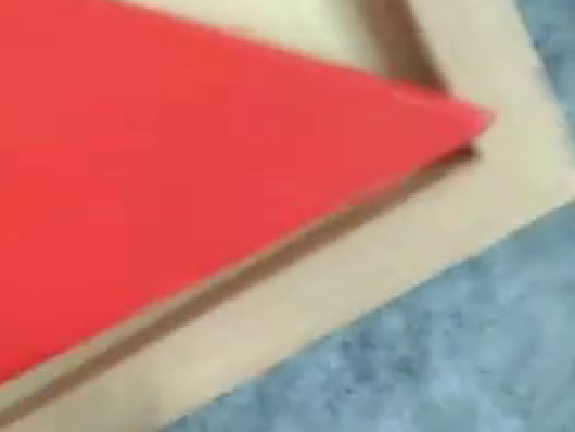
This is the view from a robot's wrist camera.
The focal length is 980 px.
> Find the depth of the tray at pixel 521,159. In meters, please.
0.112 meters.
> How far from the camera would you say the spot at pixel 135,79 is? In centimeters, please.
10.4 centimeters.
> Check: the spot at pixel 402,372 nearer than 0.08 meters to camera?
No.
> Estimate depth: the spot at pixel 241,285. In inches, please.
4.5 inches.
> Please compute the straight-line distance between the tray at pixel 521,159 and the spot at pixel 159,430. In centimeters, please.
5.3 centimeters.
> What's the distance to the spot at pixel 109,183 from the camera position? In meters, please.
0.107 meters.
